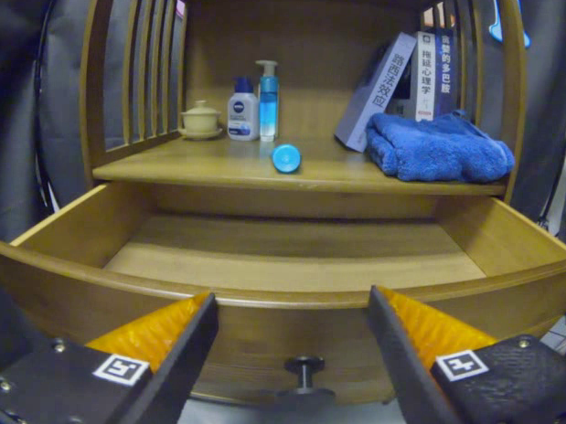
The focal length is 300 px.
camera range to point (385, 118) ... 15.7 in.
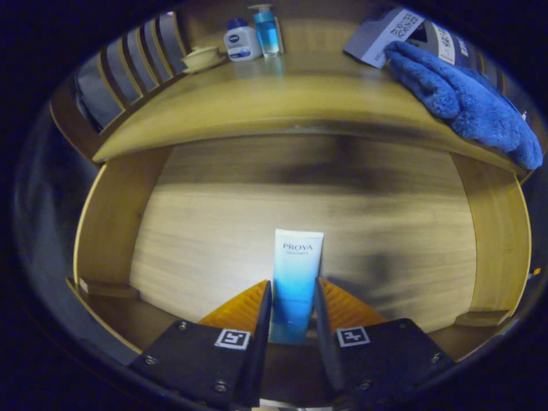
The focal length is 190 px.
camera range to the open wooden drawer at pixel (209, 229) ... 8.1 in.
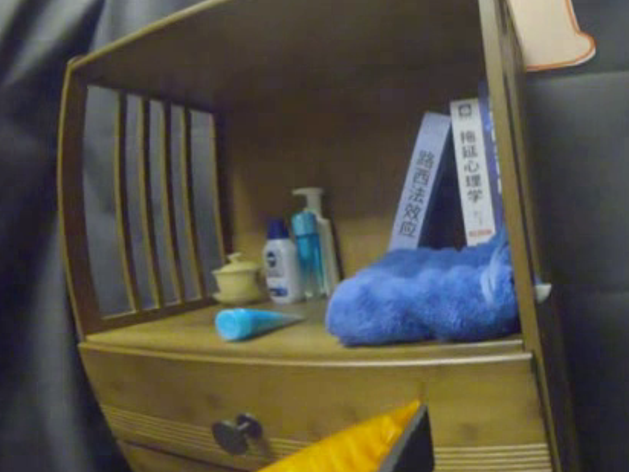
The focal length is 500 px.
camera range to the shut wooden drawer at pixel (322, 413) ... 15.9 in.
